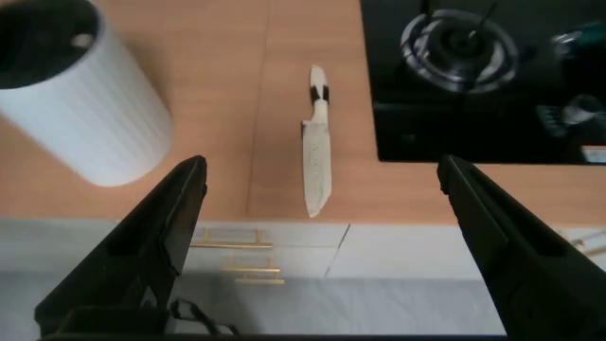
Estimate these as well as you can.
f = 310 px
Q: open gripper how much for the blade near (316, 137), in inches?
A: Best guess: 1.6 in.
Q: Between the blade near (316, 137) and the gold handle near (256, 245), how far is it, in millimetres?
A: The distance is about 229 mm.
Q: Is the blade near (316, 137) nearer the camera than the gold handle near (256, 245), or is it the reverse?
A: That would be the blade.
